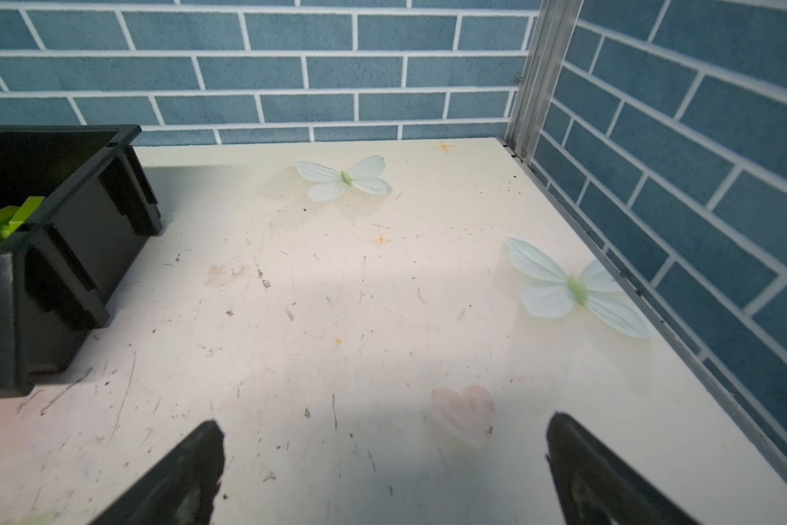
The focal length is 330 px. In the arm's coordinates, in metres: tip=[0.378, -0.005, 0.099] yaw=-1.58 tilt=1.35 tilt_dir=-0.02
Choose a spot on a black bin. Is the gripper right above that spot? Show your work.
Black bin: at (64, 261)
Going straight down, the gripper lands: below the picture
Error right in the picture ≈ -0.178 m
Error up in the picture ≈ 0.101 m
Picture right, in the arm's axes = (cos(yaw), sin(yaw)) = (cos(-1.58), sin(-1.58)) = (-0.009, -1.000)
Picture up, in the arm's axes = (-sin(yaw), cos(yaw)) = (1.000, -0.009)
Move = error right × picture right + error up × picture up = -0.178 × (-0.009, -1.000) + 0.101 × (1.000, -0.009) = (0.103, 0.177) m
Target = tip + move = (0.378, -0.005) + (0.103, 0.177) = (0.481, 0.172) m
Distance to move = √(0.103² + 0.177²) = 0.205 m
Lined up (within 0.02 m)? 0.205 ≥ 0.02, so no
